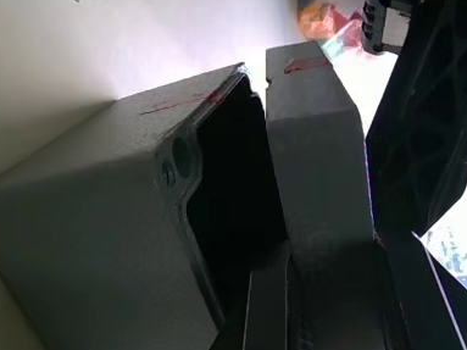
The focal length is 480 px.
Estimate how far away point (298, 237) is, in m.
0.08
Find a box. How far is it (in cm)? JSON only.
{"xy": [93, 270], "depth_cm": 8.8}
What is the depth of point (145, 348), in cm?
9.5
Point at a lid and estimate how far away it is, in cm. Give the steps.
Location: (313, 148)
Edge pixels: (289, 239), (372, 224)
Apparent size = √((372 − 289)² + (239 − 224)²) = 84 px
Actual size ≈ 1.4 cm
Depth = focal length × actual size / apparent size = 480 × 1.4 / 84 = 8.0 cm
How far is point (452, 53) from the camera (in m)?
0.12
